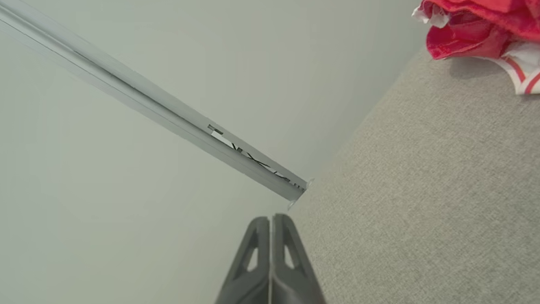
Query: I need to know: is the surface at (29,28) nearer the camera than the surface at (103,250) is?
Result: Yes
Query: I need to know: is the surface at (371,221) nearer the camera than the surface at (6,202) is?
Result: Yes
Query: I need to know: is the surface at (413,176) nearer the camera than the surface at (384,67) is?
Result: Yes
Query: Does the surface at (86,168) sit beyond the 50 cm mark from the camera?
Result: Yes
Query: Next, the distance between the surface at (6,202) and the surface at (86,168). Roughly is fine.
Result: Approximately 23 cm
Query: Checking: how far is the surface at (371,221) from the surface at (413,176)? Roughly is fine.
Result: Approximately 5 cm
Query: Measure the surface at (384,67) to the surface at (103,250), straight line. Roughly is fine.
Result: Approximately 80 cm
